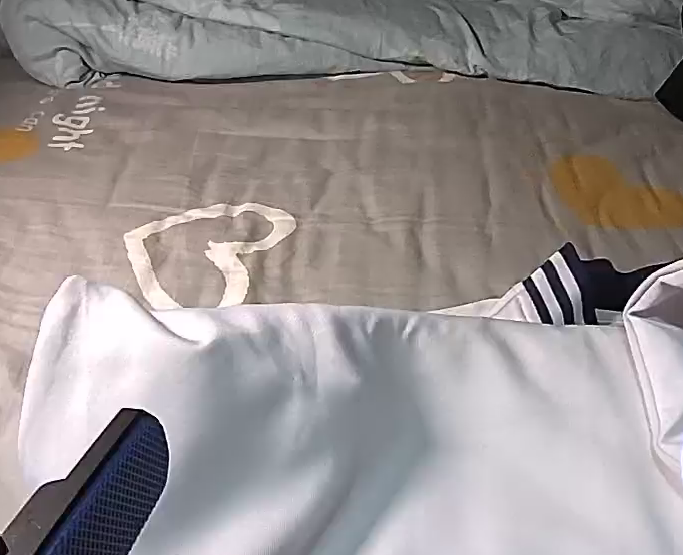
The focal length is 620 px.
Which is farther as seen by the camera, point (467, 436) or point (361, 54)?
point (361, 54)

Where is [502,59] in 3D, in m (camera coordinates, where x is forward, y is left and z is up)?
(0.637, -0.176, 0.243)

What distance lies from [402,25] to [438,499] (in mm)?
554

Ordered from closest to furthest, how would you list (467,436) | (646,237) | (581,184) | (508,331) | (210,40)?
1. (467,436)
2. (508,331)
3. (646,237)
4. (581,184)
5. (210,40)

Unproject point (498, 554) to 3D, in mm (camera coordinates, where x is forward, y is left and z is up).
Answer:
(211, -56, -106)

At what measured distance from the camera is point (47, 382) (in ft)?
0.662

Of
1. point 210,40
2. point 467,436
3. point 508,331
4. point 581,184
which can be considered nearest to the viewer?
point 467,436

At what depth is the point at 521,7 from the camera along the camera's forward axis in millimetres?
679

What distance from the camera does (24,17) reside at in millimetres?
586

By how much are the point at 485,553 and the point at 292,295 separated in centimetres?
21.4

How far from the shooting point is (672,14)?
633 mm

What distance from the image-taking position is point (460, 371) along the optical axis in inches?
10.91

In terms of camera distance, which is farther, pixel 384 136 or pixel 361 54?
pixel 361 54

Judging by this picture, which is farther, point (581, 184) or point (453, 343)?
point (581, 184)

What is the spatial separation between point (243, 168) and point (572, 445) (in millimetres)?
354

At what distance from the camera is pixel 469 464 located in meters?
0.246

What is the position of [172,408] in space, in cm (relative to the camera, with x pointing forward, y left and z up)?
(20.1, 5.8, -4.5)

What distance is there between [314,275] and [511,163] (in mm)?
216

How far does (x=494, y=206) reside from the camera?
1.502ft

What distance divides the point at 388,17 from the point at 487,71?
5.06 inches

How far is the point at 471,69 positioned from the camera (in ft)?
2.098

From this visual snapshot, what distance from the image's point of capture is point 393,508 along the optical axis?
0.745ft

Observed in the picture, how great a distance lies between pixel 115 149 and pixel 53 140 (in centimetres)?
7.1
